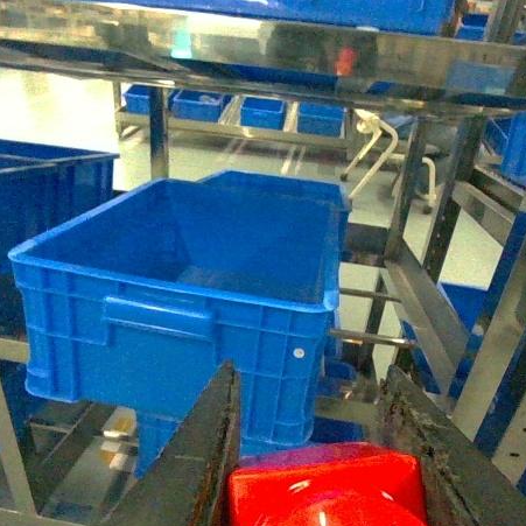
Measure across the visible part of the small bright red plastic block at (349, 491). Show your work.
Physical size ≈ 3.2 cm
Edges: (230, 491), (423, 491)
Size in the image = 423 − 230 = 193 px
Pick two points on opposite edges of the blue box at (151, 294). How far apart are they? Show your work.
Physical size ≈ 31.6 cm
Edges: (13, 267), (325, 328)
Size in the image = √((325 − 13)² + (328 − 267)²) = 318 px
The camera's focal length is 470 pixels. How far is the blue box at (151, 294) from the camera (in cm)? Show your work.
Distance from the camera = focal length × physical size / size in the image = 470 × 31.6 / 318 = 46.7 cm
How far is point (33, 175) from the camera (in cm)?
88.8
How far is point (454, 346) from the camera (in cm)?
73.6
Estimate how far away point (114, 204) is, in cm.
66.5
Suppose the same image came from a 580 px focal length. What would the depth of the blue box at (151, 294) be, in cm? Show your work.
Distance from the camera = focal length × physical size / size in the image = 580 × 31.6 / 318 = 57.6 cm
